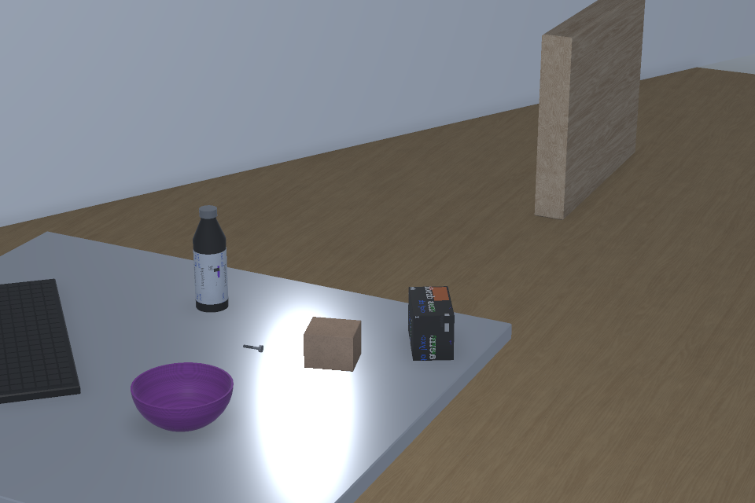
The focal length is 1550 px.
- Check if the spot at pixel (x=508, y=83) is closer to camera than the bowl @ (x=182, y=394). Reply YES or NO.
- NO
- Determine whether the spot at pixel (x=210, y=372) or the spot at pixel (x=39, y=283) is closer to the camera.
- The spot at pixel (x=210, y=372).
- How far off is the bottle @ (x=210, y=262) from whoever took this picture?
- The camera is 2.60m from the bottle @ (x=210, y=262).
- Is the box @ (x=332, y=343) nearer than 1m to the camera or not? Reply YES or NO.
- NO
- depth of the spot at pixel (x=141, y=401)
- I'd estimate 2.21m.
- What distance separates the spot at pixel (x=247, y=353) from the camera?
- The depth is 2.49m.
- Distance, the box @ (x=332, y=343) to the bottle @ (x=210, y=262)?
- Looks like 0.31m.
